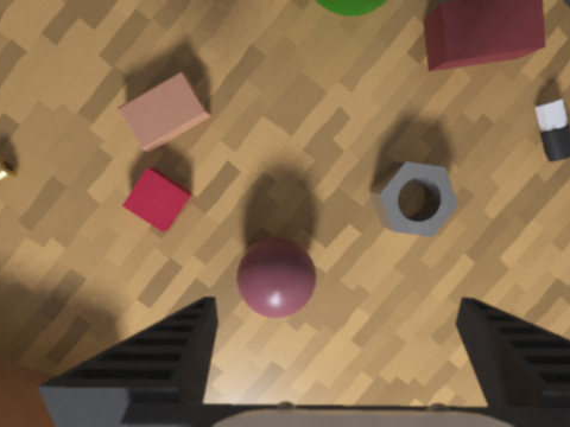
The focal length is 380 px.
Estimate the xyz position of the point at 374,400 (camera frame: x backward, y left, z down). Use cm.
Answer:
(-24.2, -5.7, 11.8)

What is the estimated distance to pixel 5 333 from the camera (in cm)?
22.1

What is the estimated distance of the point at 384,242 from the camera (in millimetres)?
230

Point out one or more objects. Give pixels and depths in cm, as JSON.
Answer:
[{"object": "block", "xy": [157, 199], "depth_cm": 20.4}, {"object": "plug", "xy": [555, 131], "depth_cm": 21.8}, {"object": "nut", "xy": [431, 205], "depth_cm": 21.9}, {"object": "ball", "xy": [276, 278], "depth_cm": 18.5}]

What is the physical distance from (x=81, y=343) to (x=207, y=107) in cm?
15.6

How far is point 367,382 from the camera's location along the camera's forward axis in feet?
0.789

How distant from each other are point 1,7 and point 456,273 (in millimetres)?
294

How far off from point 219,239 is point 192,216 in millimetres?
20

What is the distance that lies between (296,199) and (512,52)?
139 mm

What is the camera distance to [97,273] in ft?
0.725

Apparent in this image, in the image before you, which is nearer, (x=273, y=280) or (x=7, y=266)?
(x=273, y=280)

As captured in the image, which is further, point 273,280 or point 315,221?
point 315,221

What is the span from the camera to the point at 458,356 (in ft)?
0.797

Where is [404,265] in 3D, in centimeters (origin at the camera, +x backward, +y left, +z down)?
(-23.3, -7.3, 3.1)

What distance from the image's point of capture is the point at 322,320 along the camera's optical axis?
0.234 metres

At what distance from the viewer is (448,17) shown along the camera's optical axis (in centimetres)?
19.6

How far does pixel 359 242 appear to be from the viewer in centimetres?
22.9
